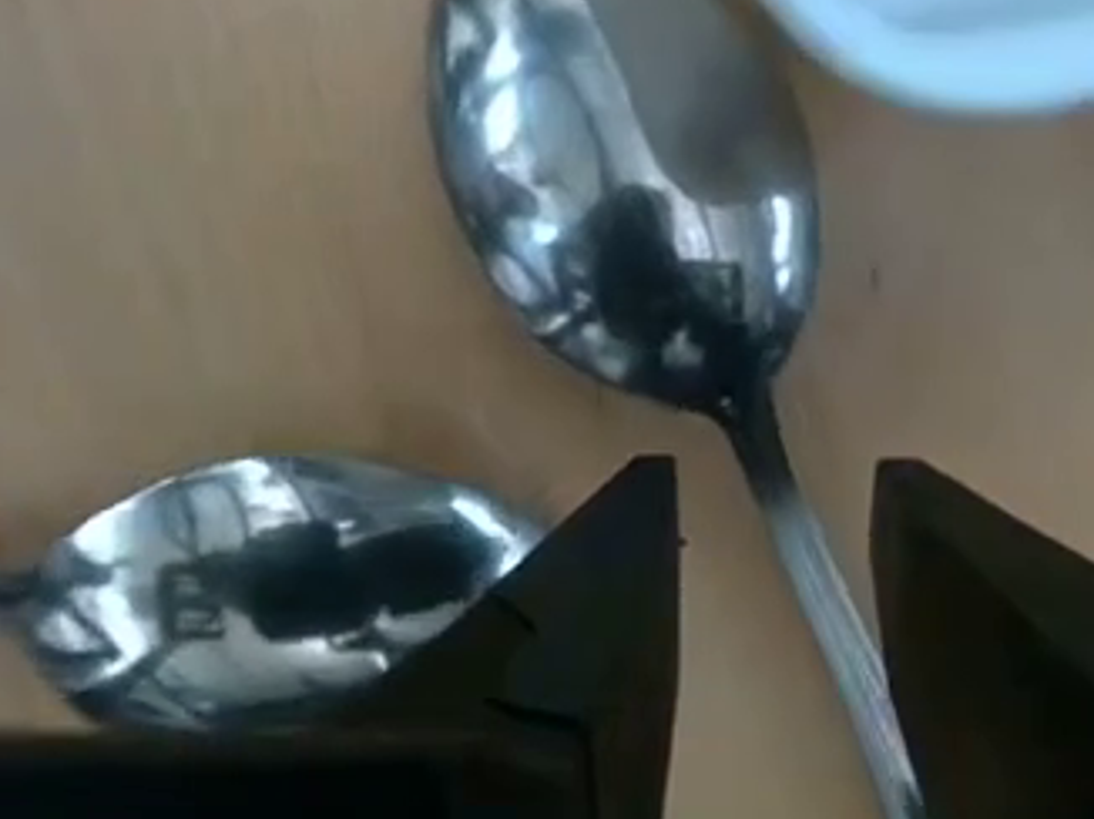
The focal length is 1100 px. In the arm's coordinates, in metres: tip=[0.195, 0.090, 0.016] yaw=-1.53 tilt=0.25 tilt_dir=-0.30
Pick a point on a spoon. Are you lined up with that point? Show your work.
Spoon: at (615, 105)
Where the gripper would land: (747, 468)
Gap right in the picture ≈ -0.016 m
Gap up in the picture ≈ 0.043 m
Picture right, in the arm's axes = (cos(yaw), sin(yaw)) = (cos(-1.53), sin(-1.53)) = (0.041, -0.999)
Picture up, in the arm's axes = (-sin(yaw), cos(yaw)) = (0.999, 0.041)
Move = gap right × picture right + gap up × picture up = -0.016 × (0.041, -0.999) + 0.043 × (0.999, 0.041) = (0.042, 0.018) m
Goal = tip + move = (0.195, 0.090) + (0.042, 0.018) = (0.237, 0.108) m
Length of the move = √(0.042² + 0.018²) = 0.046 m
Lined up (within 0.02 m)? 0.046 ≥ 0.02, so no
